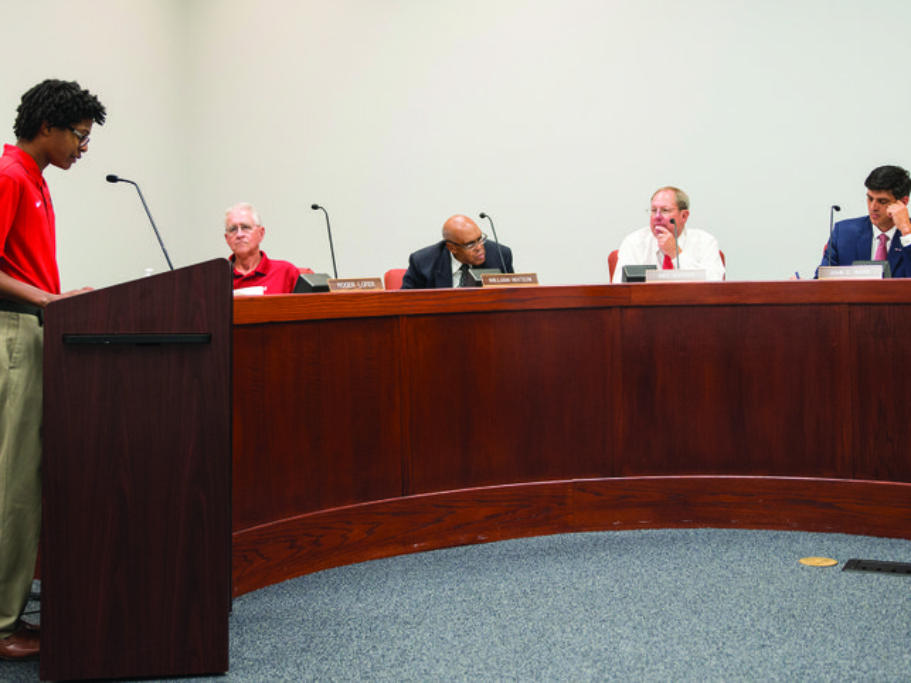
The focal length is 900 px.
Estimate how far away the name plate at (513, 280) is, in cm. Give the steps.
Opposite edges: (482, 280), (537, 279)
Physical size ≈ 19.0 cm
Size in pixels = √((537 − 482)² + (280 − 279)²) = 55 px
Distance from the camera = focal length × physical size ÷ size in pixels = 900 × 19.0 ÷ 55 = 310.9 cm
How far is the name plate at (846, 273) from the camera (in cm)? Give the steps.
Opposite edges: (818, 272), (882, 272)
Physical size ≈ 22.7 cm
Size in pixels = 882 − 818 = 64 px
Distance from the camera = focal length × physical size ÷ size in pixels = 900 × 22.7 ÷ 64 = 319.2 cm
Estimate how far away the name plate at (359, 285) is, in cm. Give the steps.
Opposite edges: (328, 285), (383, 284)
Physical size ≈ 19.0 cm
Size in pixels = √((383 − 328)² + (285 − 284)²) = 55 px
Distance from the camera = focal length × physical size ÷ size in pixels = 900 × 19.0 ÷ 55 = 310.9 cm
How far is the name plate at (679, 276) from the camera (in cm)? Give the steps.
Opposite edges: (645, 275), (706, 275)
Physical size ≈ 21.6 cm
Size in pixels = 706 − 645 = 61 px
Distance from the camera = focal length × physical size ÷ size in pixels = 900 × 21.6 ÷ 61 = 318.7 cm
